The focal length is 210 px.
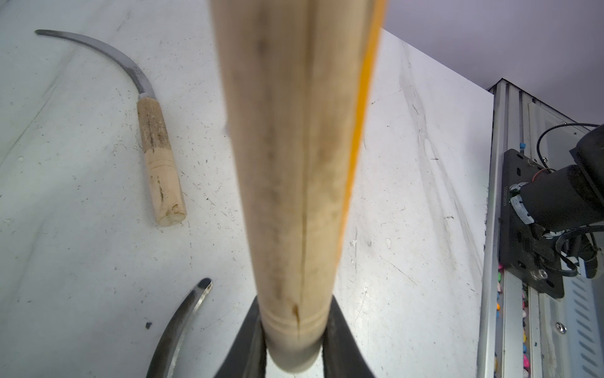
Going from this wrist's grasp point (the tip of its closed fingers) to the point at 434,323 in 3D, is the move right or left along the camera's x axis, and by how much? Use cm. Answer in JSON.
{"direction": "right", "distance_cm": 13.0}

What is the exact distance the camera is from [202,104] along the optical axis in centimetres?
25.1

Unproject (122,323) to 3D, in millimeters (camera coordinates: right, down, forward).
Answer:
(-125, 92, 152)

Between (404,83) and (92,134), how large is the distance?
43.4 centimetres

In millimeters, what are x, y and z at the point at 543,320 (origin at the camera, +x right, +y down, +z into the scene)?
(266, 136, 229)

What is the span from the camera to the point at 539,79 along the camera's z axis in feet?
1.42

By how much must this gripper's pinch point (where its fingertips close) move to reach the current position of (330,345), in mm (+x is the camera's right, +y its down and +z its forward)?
(11, -2, -27)

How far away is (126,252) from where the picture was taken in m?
0.17

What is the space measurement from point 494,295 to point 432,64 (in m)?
0.39

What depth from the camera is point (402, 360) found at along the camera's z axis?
0.593ft

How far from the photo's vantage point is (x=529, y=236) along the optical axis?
264 millimetres

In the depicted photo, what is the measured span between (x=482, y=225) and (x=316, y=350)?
295 mm

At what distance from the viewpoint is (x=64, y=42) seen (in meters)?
0.24

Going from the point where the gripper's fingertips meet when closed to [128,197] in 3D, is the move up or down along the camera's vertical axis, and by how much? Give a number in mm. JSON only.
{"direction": "up", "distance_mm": 40}

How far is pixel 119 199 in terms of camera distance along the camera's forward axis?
186 mm

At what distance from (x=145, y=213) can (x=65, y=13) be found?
0.937 feet

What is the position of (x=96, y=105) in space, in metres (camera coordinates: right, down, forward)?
(-0.209, -0.079, 0.221)

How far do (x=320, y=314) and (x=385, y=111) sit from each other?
318mm

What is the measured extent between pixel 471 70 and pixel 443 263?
1.494ft

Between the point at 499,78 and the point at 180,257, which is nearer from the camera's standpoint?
the point at 180,257

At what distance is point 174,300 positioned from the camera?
0.16 m

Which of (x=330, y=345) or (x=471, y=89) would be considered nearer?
(x=330, y=345)

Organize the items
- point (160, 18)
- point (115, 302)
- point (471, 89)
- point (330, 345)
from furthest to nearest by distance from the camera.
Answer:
point (471, 89)
point (160, 18)
point (115, 302)
point (330, 345)

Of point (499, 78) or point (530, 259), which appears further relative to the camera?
point (499, 78)

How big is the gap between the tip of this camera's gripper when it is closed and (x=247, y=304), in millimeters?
97

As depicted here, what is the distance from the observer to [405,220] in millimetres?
244

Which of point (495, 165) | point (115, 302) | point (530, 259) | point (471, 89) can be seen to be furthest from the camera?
point (471, 89)
